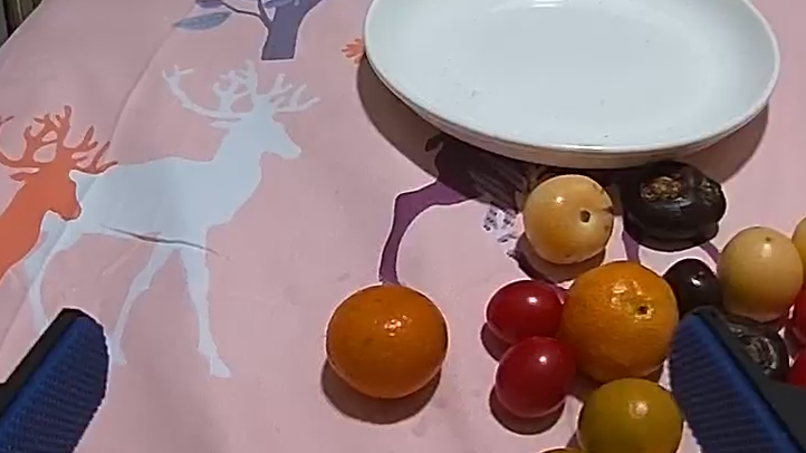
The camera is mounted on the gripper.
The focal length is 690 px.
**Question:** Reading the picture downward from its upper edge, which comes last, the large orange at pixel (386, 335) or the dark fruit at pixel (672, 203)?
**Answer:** the large orange

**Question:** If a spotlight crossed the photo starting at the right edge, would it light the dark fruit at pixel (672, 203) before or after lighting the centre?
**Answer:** before

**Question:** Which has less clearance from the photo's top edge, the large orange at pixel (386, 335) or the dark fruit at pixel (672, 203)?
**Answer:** the dark fruit

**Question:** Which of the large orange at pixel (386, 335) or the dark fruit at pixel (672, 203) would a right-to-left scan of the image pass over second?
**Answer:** the large orange

